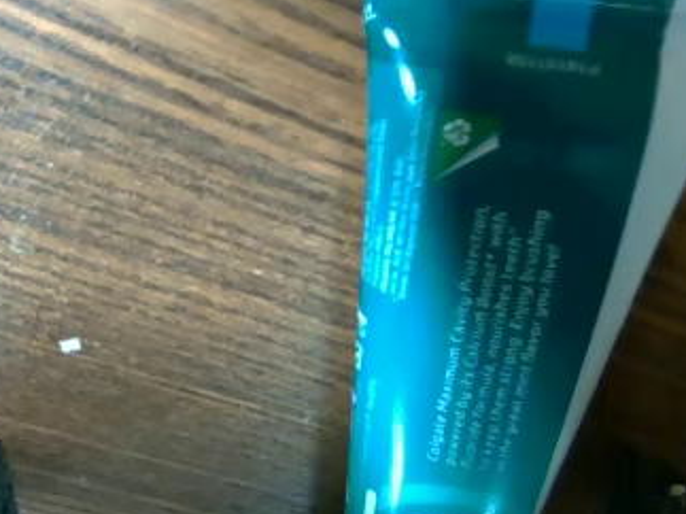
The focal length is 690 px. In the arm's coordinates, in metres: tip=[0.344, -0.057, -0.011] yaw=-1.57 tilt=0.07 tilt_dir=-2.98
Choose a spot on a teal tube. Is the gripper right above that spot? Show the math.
Teal tube: at (559, 37)
Going straight down, the gripper lands at: (301, 463)
Offset right in the image ≈ 0.021 m
Offset up in the image ≈ 0.063 m
Image right, in the arm's axes = (cos(yaw), sin(yaw)) = (cos(-1.57), sin(-1.57)) = (0.001, -1.000)
Image up, in the arm's axes = (-sin(yaw), cos(yaw)) = (1.000, 0.001)
Move = offset right × image right + offset up × image up = 0.021 × (0.001, -1.000) + 0.063 × (1.000, 0.001) = (0.063, -0.021) m
Goal = tip + move = (0.344, -0.057) + (0.063, -0.021) = (0.407, -0.078) m
Distance to move = √(0.063² + (-0.021)²) = 0.066 m
Lined up (within 0.02 m)? 0.066 ≥ 0.02, so no
